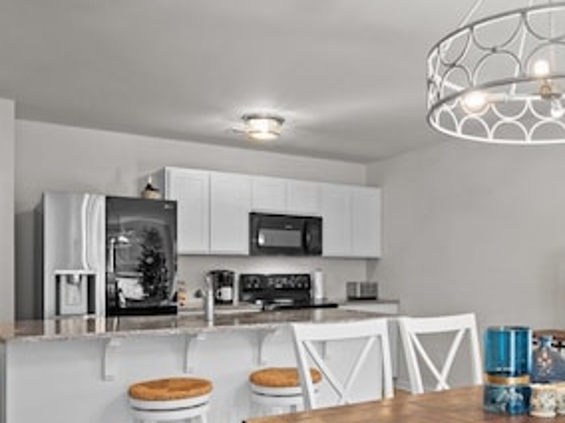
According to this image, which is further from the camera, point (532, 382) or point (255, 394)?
point (255, 394)

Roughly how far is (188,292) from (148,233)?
992 mm

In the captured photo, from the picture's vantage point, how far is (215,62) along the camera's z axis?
12.6 ft

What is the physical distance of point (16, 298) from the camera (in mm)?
5575

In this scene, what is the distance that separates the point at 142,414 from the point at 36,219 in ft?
9.24

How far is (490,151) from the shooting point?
16.5 ft

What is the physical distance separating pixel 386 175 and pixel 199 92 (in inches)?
107

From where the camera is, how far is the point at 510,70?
3698mm

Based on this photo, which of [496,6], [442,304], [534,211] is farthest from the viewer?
[442,304]

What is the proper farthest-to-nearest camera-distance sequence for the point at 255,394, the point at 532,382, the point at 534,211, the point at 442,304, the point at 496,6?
the point at 442,304 > the point at 534,211 > the point at 255,394 > the point at 496,6 > the point at 532,382

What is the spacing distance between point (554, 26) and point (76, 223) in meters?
3.64

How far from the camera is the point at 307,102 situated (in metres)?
4.56

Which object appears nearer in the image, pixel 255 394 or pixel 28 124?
pixel 255 394

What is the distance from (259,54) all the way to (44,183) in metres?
2.76

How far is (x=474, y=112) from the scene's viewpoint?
6.22ft

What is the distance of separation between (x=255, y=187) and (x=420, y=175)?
65.3 inches

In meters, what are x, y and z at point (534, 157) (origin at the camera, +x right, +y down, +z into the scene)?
(2.05, -0.45, 4.57)

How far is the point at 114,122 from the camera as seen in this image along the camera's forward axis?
538cm

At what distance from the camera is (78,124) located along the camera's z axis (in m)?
5.52

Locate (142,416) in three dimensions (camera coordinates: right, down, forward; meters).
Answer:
(-0.67, 1.01, 2.97)

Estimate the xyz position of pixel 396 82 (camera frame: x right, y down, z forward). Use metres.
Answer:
(0.79, -0.87, 4.01)

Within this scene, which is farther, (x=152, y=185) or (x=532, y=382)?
(x=152, y=185)

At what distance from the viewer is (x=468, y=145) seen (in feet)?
17.3
